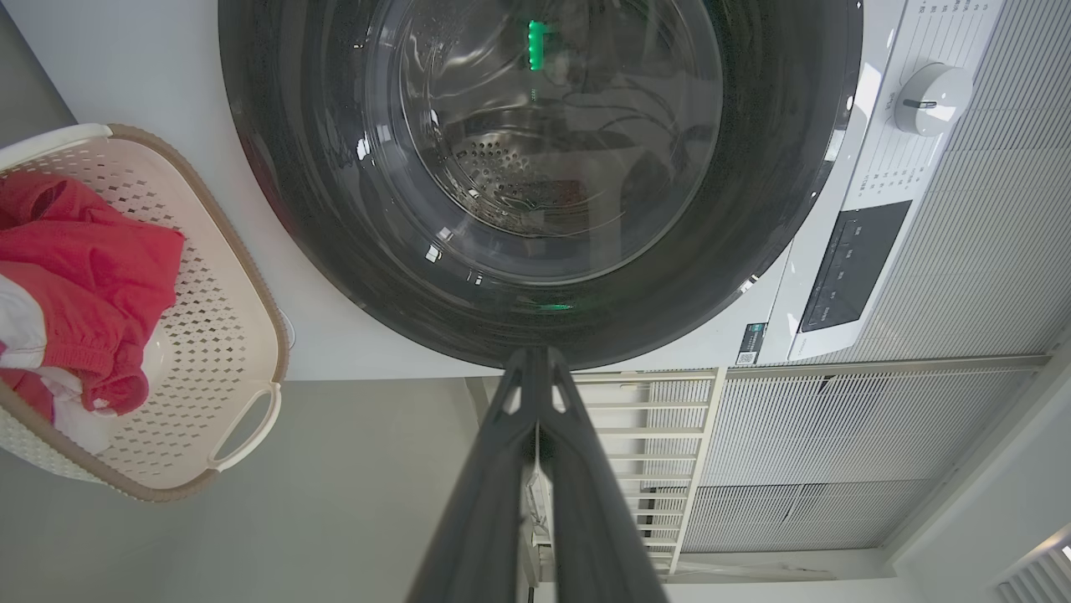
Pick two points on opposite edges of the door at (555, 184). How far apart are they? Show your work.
Real size ≈ 46.5 cm
Opposite edges: (259, 184), (822, 184)
Size in pixels = 822 - 259 = 563 px
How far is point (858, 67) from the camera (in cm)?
27.4
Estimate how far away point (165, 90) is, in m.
0.346
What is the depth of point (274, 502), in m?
0.625
